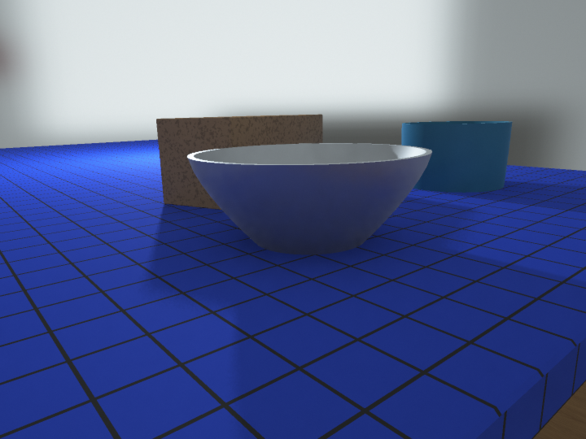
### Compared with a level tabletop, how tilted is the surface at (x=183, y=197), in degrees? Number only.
90

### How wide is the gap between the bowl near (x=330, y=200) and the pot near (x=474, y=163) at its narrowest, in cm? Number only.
15.8

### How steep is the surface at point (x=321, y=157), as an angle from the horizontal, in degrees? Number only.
64

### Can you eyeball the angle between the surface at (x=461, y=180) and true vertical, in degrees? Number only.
3

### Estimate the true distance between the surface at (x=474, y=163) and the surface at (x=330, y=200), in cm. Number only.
32.1

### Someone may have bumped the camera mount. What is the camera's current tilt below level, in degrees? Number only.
14

